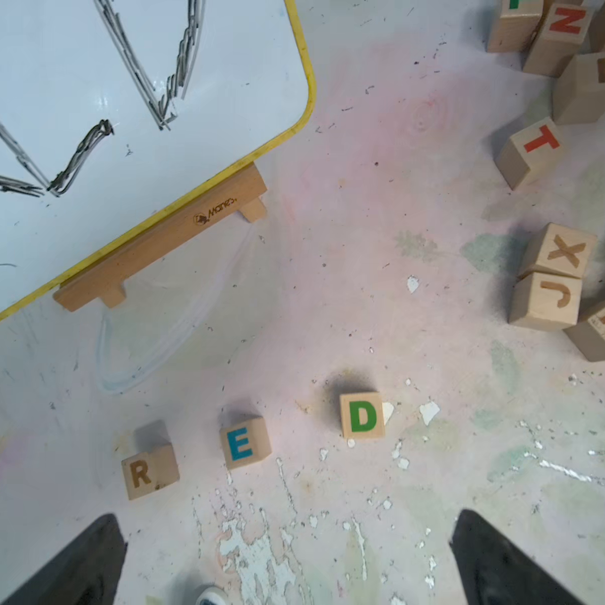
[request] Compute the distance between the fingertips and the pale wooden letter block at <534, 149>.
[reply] around 282mm
